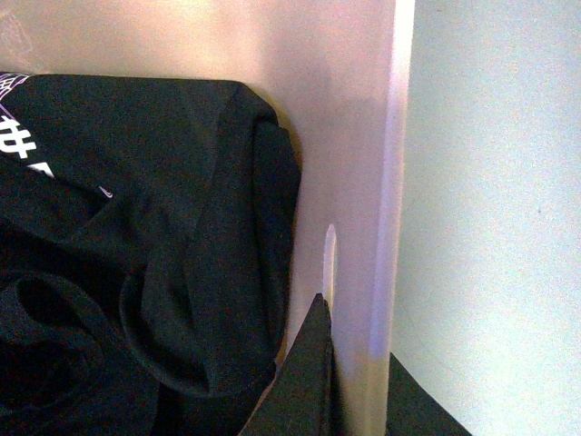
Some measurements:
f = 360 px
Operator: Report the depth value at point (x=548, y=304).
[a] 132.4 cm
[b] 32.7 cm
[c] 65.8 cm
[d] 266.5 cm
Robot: [b] 32.7 cm
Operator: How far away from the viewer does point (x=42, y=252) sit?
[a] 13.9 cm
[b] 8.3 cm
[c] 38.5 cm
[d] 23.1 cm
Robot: [d] 23.1 cm
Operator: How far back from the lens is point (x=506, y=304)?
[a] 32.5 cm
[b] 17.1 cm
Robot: [a] 32.5 cm
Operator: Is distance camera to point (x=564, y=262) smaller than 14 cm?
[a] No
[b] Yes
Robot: [a] No
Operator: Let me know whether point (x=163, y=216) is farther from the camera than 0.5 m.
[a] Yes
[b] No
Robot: [b] No
